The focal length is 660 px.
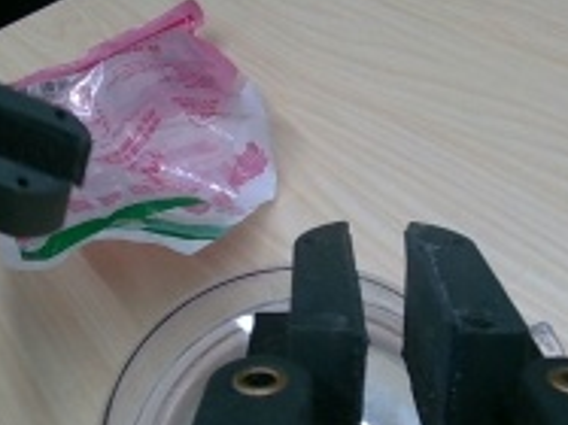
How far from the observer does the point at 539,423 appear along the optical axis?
0.209ft

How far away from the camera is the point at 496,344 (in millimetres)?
73

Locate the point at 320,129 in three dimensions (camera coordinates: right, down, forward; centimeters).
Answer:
(2.0, -4.5, 35.7)

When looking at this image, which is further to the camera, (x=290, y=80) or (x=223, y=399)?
(x=290, y=80)

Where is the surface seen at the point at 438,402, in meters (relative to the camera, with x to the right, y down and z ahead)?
(0.019, 0.023, 0.078)

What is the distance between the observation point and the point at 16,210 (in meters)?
0.176

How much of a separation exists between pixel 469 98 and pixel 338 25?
11.6 cm

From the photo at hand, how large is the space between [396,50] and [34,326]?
0.823 ft

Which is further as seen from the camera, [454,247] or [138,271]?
[138,271]

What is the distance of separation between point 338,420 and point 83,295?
0.822ft

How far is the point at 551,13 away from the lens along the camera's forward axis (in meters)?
0.392

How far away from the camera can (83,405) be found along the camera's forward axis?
0.264 metres

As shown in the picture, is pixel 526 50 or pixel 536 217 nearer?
pixel 536 217

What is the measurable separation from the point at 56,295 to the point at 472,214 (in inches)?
7.65

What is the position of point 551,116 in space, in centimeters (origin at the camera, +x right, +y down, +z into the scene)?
(13.6, -4.8, 32.8)

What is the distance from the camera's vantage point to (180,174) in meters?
0.318

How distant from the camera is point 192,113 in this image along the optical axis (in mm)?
326

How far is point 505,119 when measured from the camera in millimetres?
333

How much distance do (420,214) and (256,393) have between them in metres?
0.242

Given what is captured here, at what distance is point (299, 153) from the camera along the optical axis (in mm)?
346

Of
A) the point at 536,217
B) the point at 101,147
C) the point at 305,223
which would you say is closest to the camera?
the point at 536,217

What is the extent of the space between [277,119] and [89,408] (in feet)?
0.600

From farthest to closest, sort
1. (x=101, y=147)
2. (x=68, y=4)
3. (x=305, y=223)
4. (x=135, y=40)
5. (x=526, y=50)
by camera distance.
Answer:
1. (x=68, y=4)
2. (x=135, y=40)
3. (x=526, y=50)
4. (x=101, y=147)
5. (x=305, y=223)
